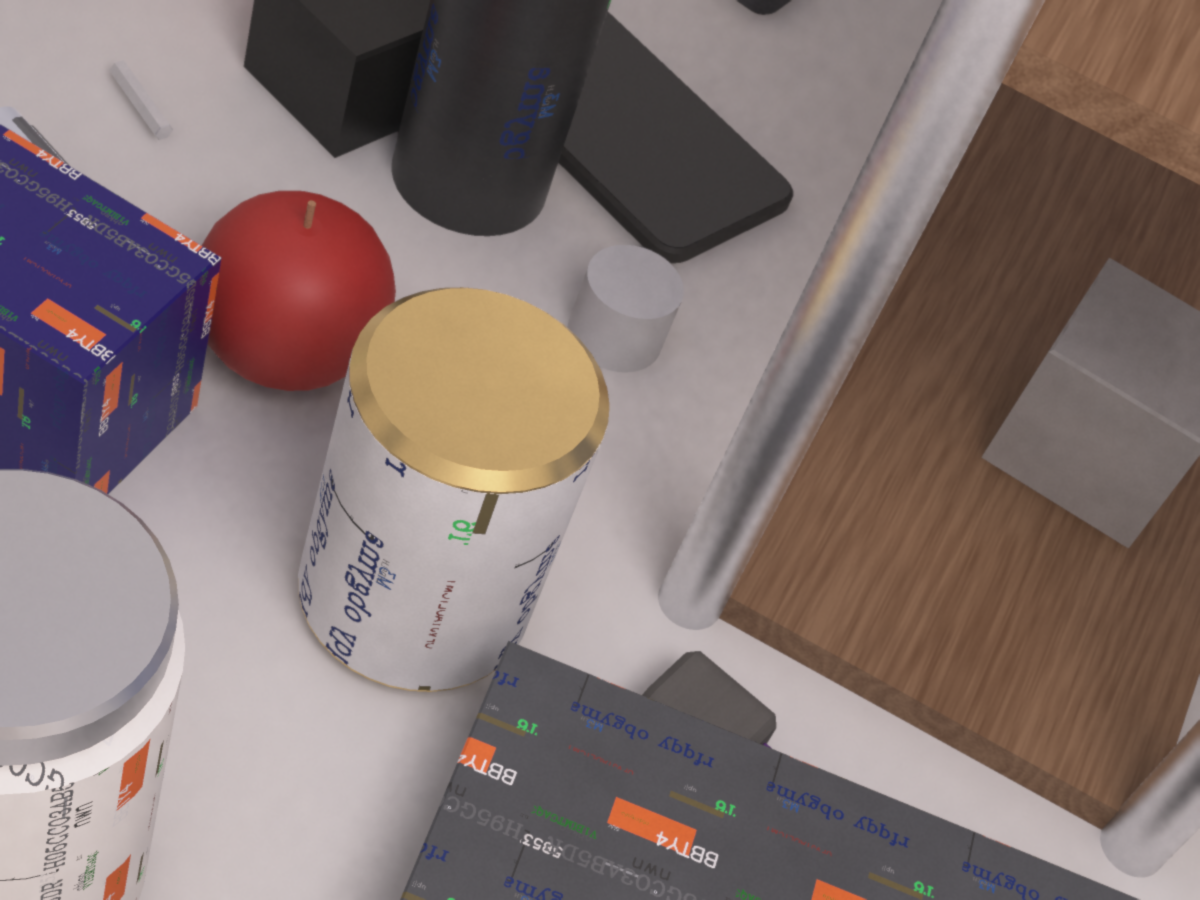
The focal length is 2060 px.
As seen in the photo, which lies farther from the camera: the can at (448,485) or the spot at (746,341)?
The spot at (746,341), it's more distant.
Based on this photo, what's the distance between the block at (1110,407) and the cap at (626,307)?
Best guess: 6.6 inches.
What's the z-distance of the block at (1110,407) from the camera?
Around 27.4 inches.
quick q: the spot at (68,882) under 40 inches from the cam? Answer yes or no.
Yes
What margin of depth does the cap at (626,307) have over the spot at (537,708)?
Estimated 5.0 inches.
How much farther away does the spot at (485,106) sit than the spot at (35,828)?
9.7 inches behind.
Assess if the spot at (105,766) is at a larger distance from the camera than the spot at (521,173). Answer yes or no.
No
